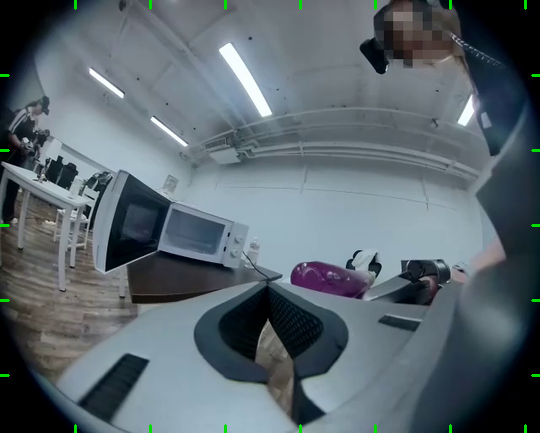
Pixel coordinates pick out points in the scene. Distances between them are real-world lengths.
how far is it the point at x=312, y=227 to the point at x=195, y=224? Approximately 1.98 meters.
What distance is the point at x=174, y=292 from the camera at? Estimated at 0.26 meters.
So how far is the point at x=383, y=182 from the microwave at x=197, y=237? Just about 2.90 meters.
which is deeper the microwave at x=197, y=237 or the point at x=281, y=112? I'd go with the point at x=281, y=112.
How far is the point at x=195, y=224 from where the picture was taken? Approximately 0.58 meters.
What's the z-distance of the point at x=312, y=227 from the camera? Approximately 2.20 meters.
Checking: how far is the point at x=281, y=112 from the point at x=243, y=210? Somewhere around 2.34 meters.
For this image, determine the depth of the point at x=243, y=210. About 2.95 meters from the camera.
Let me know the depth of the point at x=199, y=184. Roughly 4.12 meters from the viewpoint.
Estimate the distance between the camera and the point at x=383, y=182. Its depth is about 1.88 meters.
